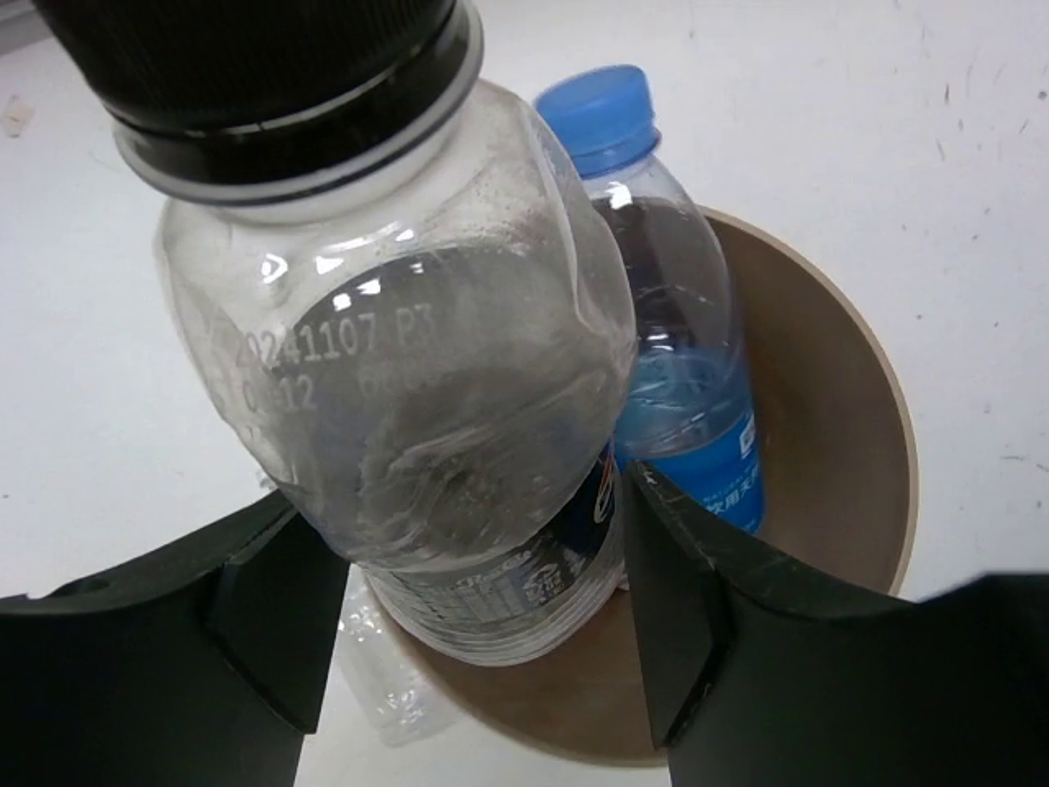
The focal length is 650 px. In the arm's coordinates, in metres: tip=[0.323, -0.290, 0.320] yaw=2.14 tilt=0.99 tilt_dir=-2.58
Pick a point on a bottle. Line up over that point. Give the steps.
Bottle: at (685, 422)
Where the gripper would land: (499, 467)
Error right in the image ≈ 0.064 m
Error up in the image ≈ 0.016 m
Image right, in the arm's axes = (cos(yaw), sin(yaw)) = (cos(2.14), sin(2.14)) = (-0.539, 0.842)
Image up, in the arm's axes = (-sin(yaw), cos(yaw)) = (-0.842, -0.539)
Move = error right · image right + error up · image up = 0.064 · (-0.539, 0.842) + 0.016 · (-0.842, -0.539) = (-0.048, 0.045) m
Target = tip + move = (0.323, -0.290) + (-0.048, 0.045) = (0.275, -0.245) m
Distance to move = √((-0.048)² + 0.045²) = 0.066 m
Lined up already (within 0.02 m)? 0.066 ≥ 0.02, so no
